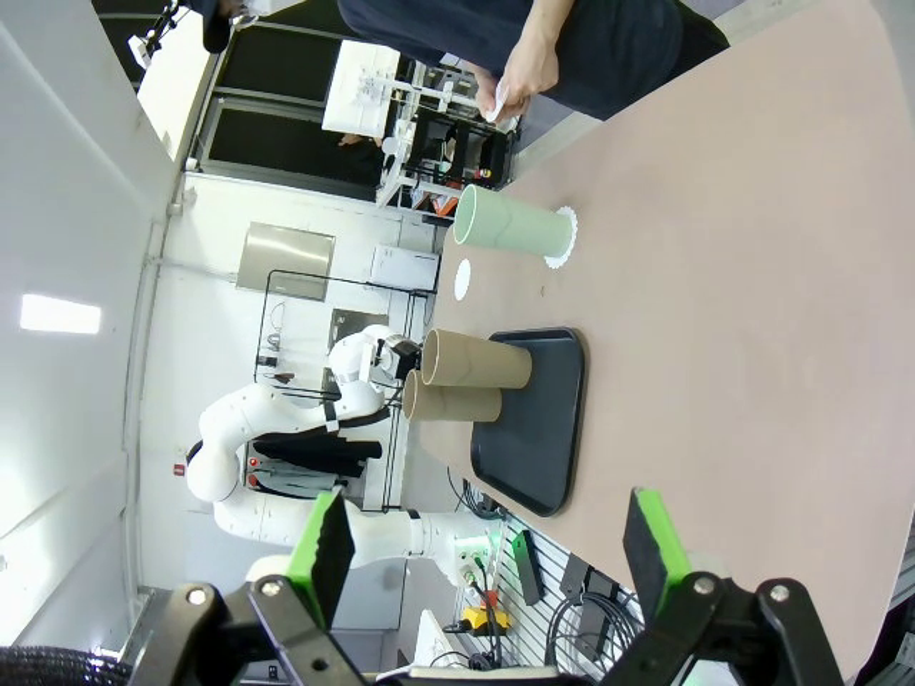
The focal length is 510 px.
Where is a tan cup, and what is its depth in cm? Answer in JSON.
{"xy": [455, 358], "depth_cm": 74.0}
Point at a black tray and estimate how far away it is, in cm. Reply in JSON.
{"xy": [522, 453], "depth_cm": 78.6}
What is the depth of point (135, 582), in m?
3.860
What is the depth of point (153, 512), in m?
4.041
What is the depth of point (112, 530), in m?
3.576
